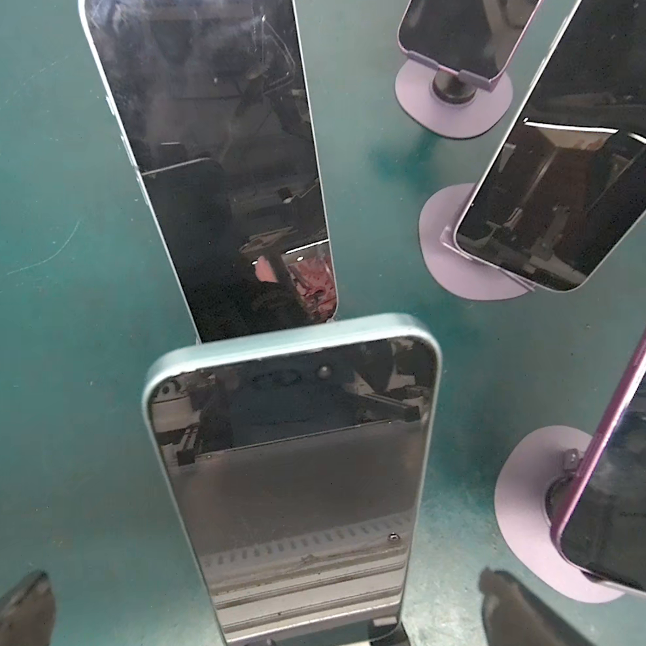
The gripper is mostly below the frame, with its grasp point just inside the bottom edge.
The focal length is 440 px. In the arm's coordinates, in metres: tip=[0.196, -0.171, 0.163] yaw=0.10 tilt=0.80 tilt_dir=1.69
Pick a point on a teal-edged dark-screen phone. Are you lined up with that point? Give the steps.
Teal-edged dark-screen phone: pixel (290, 491)
Spot straight below the gripper: (261, 574)
Gap right in the image ~ 0.008 m
Gap up in the image ~ 0.023 m
Image right, in the arm's axes = (cos(yaw), sin(yaw)) = (cos(0.10), sin(0.10)) = (0.995, 0.100)
Image up, in the arm's axes = (-sin(yaw), cos(yaw)) = (-0.100, 0.995)
Move = gap right * image right + gap up * image up = 0.008 * (0.995, 0.100) + 0.023 * (-0.100, 0.995) = (0.006, 0.024) m
Target = tip + move = (0.196, -0.171) + (0.006, 0.024) = (0.202, -0.147) m
Distance to move = sqrt(0.006**2 + 0.024**2) = 0.025 m
Lined up (within 0.02 m)? 0.025 >= 0.02, so no
